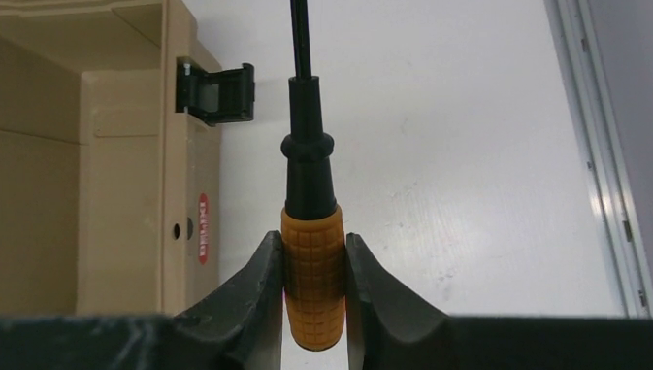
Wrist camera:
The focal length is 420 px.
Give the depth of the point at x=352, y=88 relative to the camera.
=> roughly 517 millimetres
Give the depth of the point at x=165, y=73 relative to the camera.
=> roughly 361 millimetres
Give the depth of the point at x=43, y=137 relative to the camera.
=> roughly 481 millimetres
